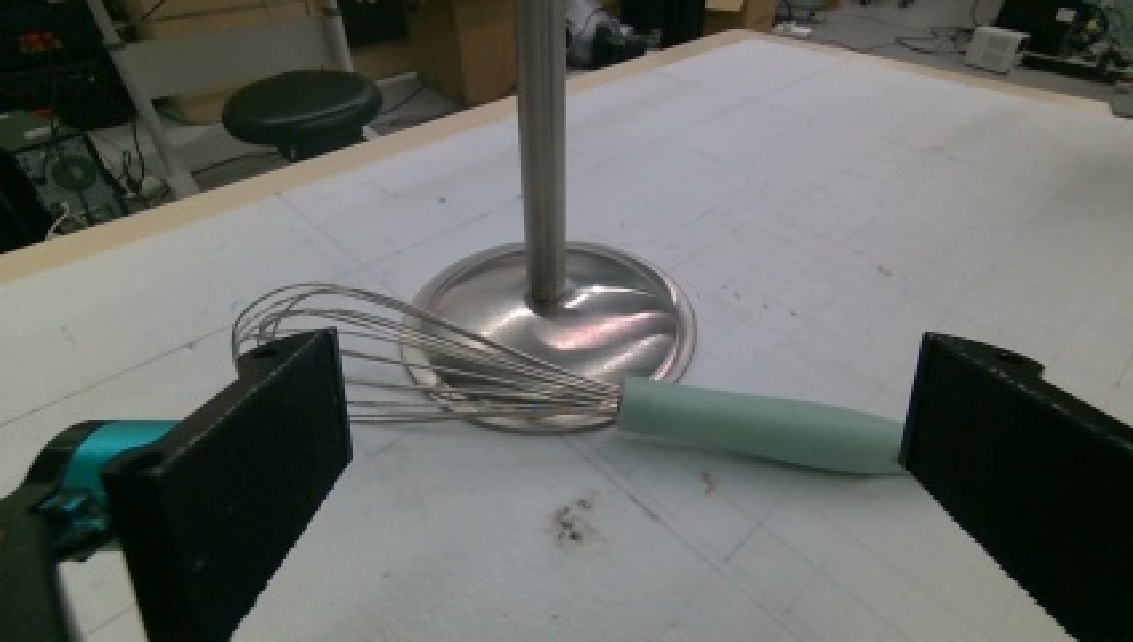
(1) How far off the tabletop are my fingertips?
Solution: 11 cm.
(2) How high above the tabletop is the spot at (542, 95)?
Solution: 12 cm.
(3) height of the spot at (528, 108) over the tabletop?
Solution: 11 cm.
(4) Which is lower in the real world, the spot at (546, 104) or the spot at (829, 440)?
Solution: The spot at (829, 440).
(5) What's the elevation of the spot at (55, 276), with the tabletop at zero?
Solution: 0 cm.
